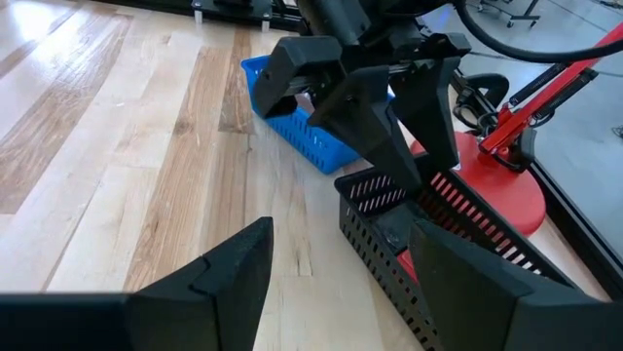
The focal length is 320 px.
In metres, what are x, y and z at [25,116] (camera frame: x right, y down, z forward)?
(-0.271, -0.058, 0.297)

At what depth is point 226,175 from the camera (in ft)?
0.969

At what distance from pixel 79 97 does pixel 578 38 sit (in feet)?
18.296

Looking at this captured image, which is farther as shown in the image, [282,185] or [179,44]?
[179,44]

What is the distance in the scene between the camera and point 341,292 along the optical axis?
23.8cm

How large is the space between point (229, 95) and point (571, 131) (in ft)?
9.970

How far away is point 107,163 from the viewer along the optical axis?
0.278 m

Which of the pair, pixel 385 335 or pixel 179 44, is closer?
pixel 385 335

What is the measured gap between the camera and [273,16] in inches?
21.25

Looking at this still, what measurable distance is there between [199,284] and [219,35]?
0.511 m

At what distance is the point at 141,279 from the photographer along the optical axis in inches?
8.48

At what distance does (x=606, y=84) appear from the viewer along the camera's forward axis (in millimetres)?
3328

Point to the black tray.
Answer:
(390, 239)

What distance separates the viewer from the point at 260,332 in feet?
0.680

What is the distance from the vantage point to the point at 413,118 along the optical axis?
244 mm

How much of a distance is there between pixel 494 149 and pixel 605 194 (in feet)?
7.856

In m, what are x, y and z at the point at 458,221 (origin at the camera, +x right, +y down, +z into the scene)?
(0.126, 0.038, 0.273)
